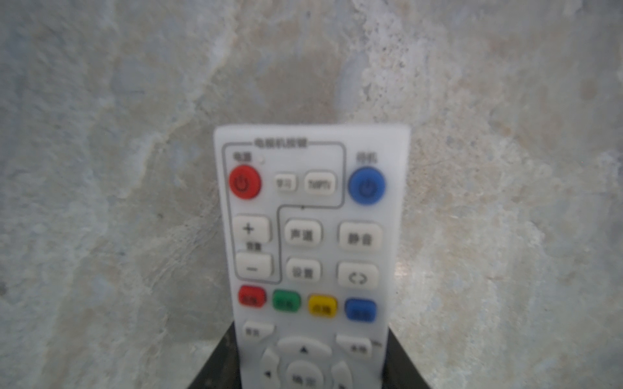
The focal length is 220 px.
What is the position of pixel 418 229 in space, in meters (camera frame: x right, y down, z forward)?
(0.049, 0.012, 0.096)

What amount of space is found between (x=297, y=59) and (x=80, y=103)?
0.07 metres

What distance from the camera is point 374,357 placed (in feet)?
0.21

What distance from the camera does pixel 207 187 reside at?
0.08 m

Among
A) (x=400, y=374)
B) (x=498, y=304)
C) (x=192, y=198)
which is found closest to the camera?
(x=400, y=374)

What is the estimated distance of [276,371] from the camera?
2.71 inches

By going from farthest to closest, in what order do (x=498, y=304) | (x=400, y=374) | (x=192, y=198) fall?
1. (x=498, y=304)
2. (x=192, y=198)
3. (x=400, y=374)

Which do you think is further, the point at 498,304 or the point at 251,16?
the point at 498,304

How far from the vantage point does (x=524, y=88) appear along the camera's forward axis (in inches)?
3.42

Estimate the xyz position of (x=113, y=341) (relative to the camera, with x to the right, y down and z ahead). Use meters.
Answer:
(-0.083, 0.057, 0.094)

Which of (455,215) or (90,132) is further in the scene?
(455,215)

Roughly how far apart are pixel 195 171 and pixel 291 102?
0.04 meters

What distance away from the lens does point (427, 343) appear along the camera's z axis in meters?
0.11

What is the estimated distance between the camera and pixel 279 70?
0.08 meters

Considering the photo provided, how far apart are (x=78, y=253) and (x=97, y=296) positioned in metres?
0.02

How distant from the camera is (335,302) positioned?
60mm

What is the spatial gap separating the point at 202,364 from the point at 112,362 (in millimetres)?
38

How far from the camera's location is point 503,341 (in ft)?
0.38

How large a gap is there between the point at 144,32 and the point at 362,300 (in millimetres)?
102

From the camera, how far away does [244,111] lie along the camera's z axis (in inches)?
3.09

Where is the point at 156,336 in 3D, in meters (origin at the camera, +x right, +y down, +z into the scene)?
(-0.066, 0.056, 0.095)

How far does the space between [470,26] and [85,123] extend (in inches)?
5.51
